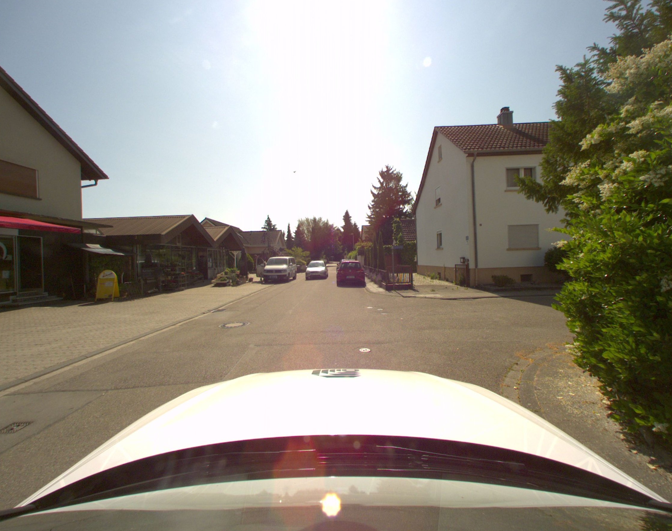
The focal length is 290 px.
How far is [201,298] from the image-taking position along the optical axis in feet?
44.7

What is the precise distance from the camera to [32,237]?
1191 cm

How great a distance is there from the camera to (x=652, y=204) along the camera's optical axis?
7.63 feet

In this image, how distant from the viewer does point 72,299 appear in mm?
13453

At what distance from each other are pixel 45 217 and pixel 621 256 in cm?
1717

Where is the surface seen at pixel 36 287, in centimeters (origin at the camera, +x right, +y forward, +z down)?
(-1305, 1242, 93)

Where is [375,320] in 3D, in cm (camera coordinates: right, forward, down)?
(97, 730, 134)

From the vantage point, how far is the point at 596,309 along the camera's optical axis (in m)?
2.59

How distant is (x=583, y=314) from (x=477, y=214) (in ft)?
40.6

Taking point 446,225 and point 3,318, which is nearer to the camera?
point 3,318

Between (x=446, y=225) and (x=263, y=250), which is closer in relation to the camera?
(x=446, y=225)

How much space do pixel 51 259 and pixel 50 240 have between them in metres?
0.85

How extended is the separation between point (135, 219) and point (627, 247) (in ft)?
74.2

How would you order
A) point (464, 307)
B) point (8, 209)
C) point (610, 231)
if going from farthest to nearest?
point (8, 209)
point (464, 307)
point (610, 231)

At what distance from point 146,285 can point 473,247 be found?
17.9 metres

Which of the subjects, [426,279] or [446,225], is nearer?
[446,225]

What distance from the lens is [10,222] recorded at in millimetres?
8749

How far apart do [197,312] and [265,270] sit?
11920mm

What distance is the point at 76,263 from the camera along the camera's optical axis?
14.1 m

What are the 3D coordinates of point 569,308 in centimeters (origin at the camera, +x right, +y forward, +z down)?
(245, 310, 45)

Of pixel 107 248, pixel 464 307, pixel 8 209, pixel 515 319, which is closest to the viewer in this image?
pixel 515 319

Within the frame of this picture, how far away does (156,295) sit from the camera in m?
14.8

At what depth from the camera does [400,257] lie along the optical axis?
28.8 metres
